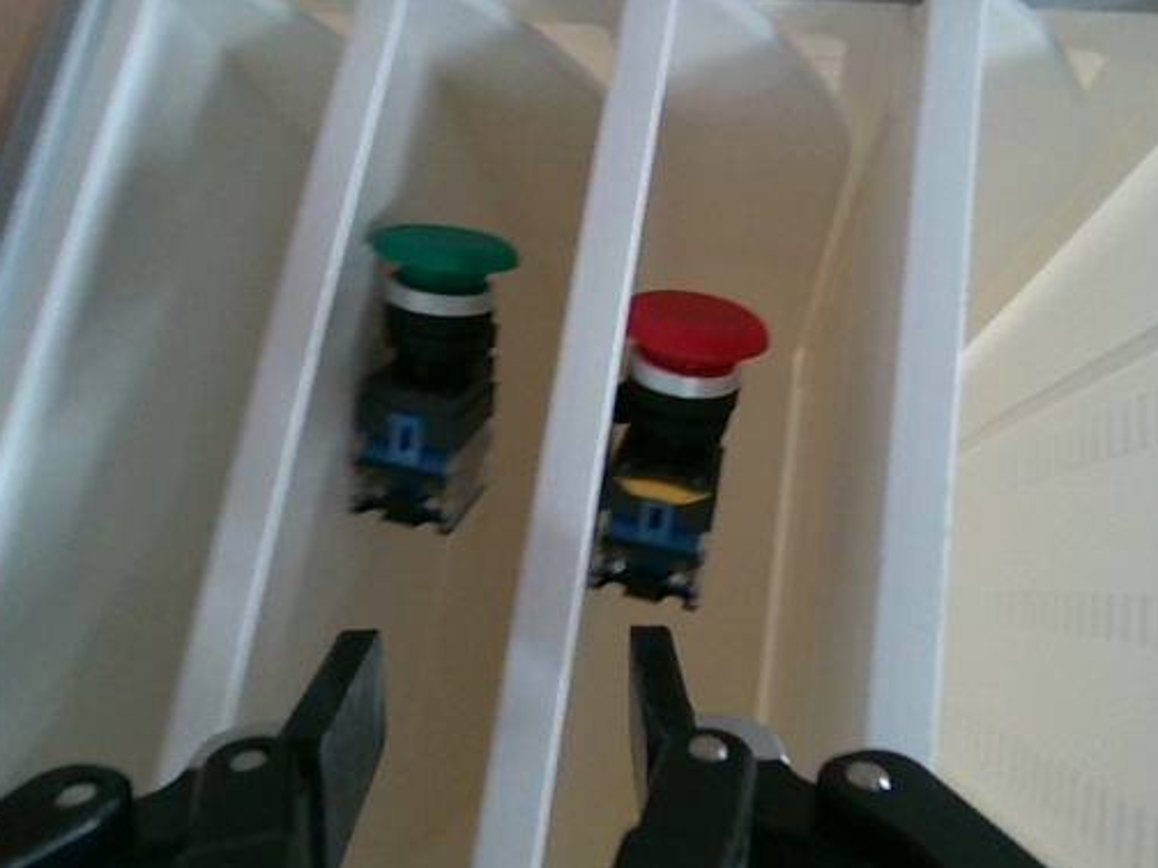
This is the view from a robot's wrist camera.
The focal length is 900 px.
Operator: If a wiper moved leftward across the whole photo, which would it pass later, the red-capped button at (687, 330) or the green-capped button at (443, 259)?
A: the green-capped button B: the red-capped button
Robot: A: the green-capped button
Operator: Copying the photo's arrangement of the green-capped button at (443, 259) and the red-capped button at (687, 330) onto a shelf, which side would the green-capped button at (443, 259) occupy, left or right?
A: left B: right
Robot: A: left
